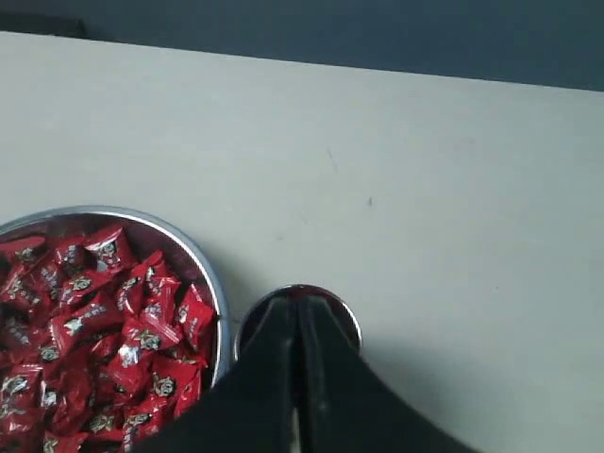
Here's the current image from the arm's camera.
Of the point at (448,411) and the point at (121,177), the one farther from the camera is the point at (121,177).
Between the point at (386,343) and the point at (241,154), the one closer to the camera is the point at (386,343).
Taking depth into account, the point at (121,177) and the point at (241,154) are 108 mm apart.
A string stretched from the point at (386,343) to the point at (432,376) would measure 35 mm.
The point at (574,130) sits 438 mm from the camera.
